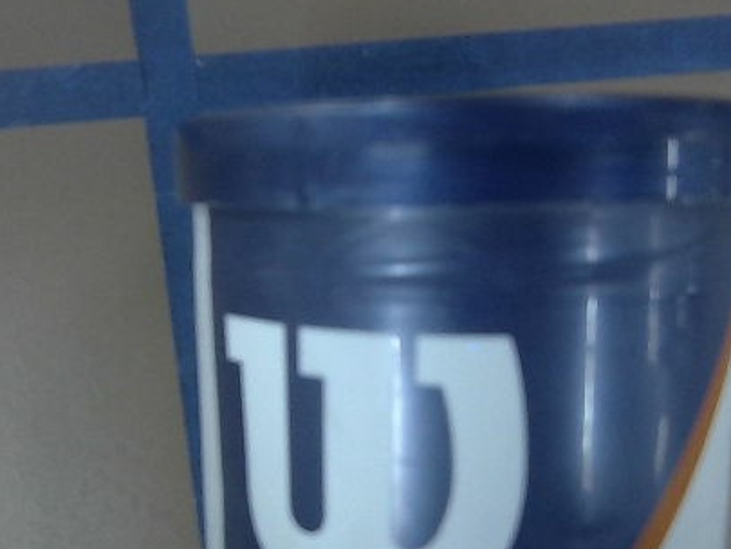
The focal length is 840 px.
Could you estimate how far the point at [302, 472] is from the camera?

91 millimeters

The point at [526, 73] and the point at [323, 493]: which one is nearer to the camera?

the point at [323, 493]

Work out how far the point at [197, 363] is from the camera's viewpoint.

158 millimeters

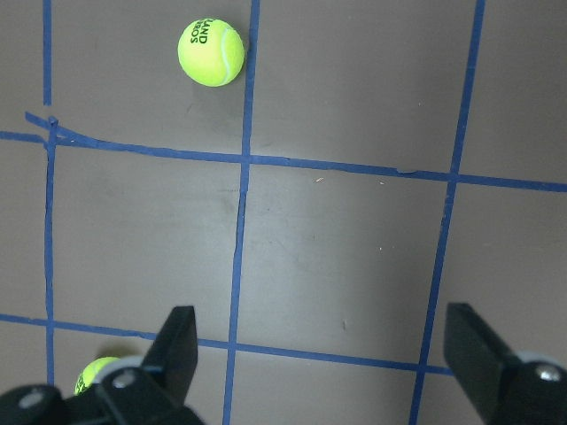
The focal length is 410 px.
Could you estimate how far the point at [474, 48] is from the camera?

447 millimeters

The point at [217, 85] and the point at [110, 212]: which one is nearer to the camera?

the point at [217, 85]

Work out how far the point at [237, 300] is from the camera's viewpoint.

517 millimeters

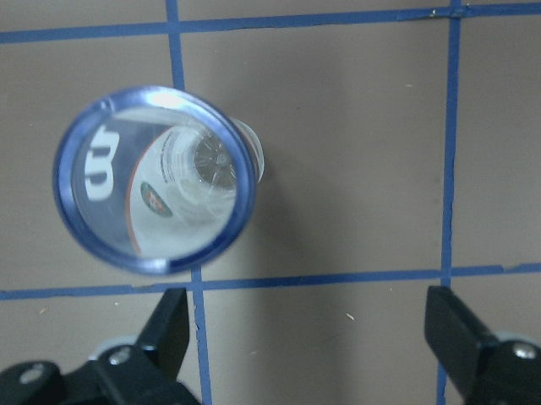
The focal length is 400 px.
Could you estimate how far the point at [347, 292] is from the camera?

385 millimeters

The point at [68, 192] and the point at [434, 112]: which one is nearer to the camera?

the point at [68, 192]

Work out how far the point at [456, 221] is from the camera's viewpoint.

373 millimeters

